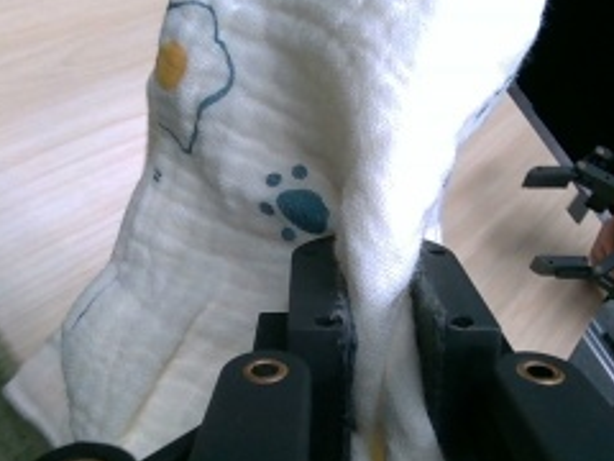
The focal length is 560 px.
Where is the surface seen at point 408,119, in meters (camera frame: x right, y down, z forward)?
(0.017, -0.018, 0.091)

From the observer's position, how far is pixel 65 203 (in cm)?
33.9

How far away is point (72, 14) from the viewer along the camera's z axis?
389 mm

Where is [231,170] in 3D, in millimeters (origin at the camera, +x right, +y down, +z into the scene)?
(-18, -14, 131)

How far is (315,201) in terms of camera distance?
0.407ft

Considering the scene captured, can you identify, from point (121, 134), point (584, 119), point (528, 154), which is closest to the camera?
point (121, 134)

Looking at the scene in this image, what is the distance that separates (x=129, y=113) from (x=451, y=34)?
0.327 meters

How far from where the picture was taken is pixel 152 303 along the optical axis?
0.161 metres

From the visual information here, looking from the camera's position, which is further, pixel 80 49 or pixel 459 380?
pixel 80 49

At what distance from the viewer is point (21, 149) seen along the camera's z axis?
13.31 inches

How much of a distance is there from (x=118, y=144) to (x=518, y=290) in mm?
365

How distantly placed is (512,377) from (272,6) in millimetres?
85

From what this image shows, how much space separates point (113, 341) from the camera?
0.161 metres

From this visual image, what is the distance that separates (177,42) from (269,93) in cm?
2.7

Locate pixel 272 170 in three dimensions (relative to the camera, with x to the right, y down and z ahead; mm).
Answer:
(-8, -13, 126)

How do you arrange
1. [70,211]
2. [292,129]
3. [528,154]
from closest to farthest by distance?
[292,129] < [70,211] < [528,154]

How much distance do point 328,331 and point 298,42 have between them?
6.0 centimetres

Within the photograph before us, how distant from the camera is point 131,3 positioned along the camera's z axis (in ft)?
1.364

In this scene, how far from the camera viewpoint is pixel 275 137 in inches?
4.83

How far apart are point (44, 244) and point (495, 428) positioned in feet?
1.009

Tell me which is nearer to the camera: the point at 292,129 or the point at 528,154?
the point at 292,129

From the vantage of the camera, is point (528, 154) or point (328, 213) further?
point (528, 154)

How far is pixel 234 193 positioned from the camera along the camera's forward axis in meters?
0.133
